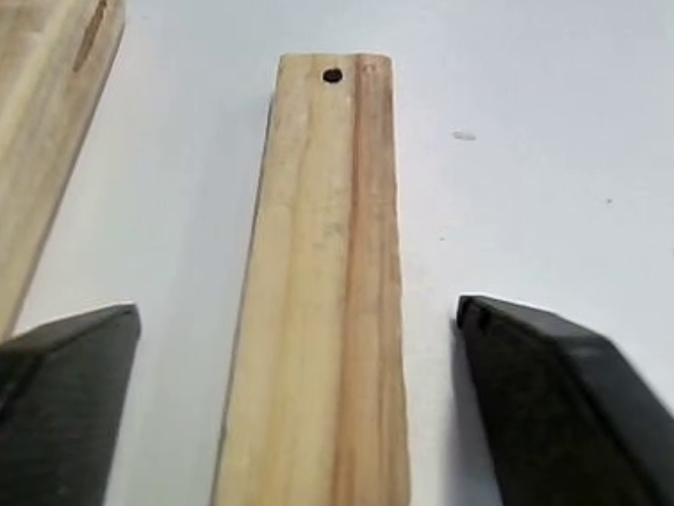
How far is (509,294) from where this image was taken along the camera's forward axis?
0.104m

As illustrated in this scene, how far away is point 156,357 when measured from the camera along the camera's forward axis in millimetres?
98

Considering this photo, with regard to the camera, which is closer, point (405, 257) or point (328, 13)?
point (405, 257)

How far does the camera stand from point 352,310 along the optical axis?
8.4cm

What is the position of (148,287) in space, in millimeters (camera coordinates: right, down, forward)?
(-37, 7, 105)

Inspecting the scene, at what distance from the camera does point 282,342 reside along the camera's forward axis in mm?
82

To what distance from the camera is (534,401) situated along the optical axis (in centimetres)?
7.5

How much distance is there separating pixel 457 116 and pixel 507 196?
2.4 centimetres

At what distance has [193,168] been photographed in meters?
0.121

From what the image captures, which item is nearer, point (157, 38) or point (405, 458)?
point (405, 458)

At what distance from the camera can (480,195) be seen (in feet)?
0.381

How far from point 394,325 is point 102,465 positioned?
0.168ft

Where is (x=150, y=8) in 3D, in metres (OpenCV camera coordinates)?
(-0.052, -0.069, 0.150)

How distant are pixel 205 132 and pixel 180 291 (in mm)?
42

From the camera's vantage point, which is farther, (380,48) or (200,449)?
(380,48)

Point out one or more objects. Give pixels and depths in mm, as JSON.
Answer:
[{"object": "crossbar", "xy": [314, 321], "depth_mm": 83}]

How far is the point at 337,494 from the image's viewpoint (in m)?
0.069

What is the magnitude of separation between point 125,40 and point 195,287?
80 mm
